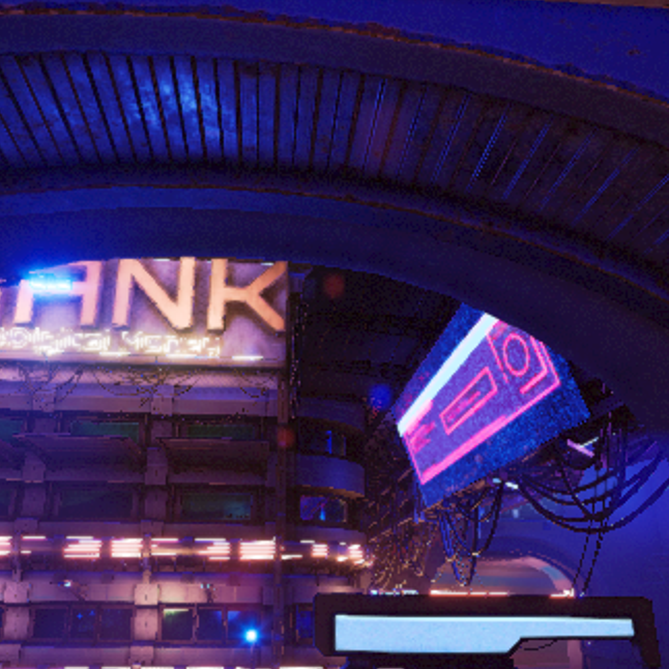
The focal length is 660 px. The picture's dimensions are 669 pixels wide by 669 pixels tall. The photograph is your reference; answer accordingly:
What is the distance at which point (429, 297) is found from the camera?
19.7 m

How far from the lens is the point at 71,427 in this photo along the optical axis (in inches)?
1110

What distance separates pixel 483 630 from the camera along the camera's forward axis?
32.9 ft

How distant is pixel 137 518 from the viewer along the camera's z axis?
26563mm

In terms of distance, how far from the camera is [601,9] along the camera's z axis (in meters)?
5.33

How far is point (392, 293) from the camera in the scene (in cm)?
1959

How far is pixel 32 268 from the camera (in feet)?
30.7

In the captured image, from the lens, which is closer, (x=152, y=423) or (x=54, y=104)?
(x=54, y=104)

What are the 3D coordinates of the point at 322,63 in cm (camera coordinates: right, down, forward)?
(-11, -209, 530)

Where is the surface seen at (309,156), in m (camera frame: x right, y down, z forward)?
(-0.27, -1.77, 6.80)

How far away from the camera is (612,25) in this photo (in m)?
5.28

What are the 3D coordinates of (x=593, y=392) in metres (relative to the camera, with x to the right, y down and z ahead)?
(5.47, 1.28, 14.29)

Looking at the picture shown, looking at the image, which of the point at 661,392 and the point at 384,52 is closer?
the point at 384,52

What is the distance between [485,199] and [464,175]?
1.39ft

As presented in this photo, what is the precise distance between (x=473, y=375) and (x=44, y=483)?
18411mm

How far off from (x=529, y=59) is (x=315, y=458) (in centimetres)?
2449

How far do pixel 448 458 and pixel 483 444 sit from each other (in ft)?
11.4

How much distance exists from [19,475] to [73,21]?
25663 millimetres

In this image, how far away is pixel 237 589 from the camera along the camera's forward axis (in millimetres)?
25761

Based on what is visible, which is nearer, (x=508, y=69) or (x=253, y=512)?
(x=508, y=69)

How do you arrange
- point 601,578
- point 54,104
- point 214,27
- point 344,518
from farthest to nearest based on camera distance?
1. point 601,578
2. point 344,518
3. point 54,104
4. point 214,27

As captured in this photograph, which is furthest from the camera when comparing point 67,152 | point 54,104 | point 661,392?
point 661,392

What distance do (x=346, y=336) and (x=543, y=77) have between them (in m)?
17.7
